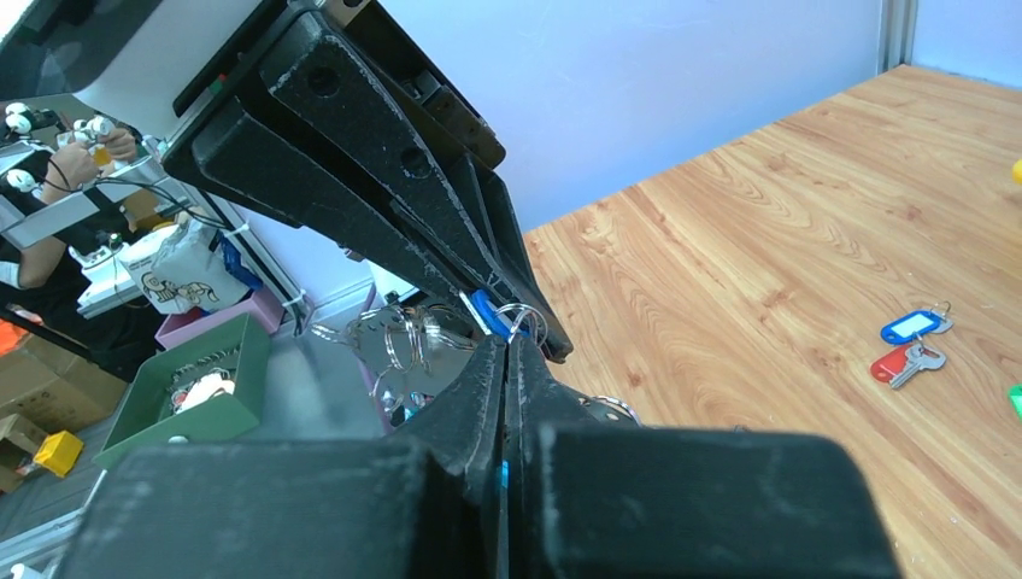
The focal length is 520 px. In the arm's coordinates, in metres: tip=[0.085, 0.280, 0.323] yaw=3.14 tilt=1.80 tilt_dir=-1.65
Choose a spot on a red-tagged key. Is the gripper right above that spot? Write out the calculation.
Red-tagged key: at (888, 367)
Going straight down, the gripper lands: below the picture
Offset right in the picture ≈ 0.234 m
Offset up in the picture ≈ 0.195 m
Picture right, in the arm's axes = (cos(yaw), sin(yaw)) = (cos(3.14), sin(3.14)) = (-1.000, 0.002)
Picture up, in the arm's axes = (-sin(yaw), cos(yaw)) = (-0.002, -1.000)
Move = offset right × picture right + offset up × picture up = 0.234 × (-1.000, 0.002) + 0.195 × (-0.002, -1.000) = (-0.234, -0.195) m
Goal = tip + move = (0.085, 0.280) + (-0.234, -0.195) = (-0.149, 0.085) m
Distance to move = √((-0.234)² + (-0.195)²) = 0.305 m
Lined up (within 0.02 m)? 0.305 ≥ 0.02, so no
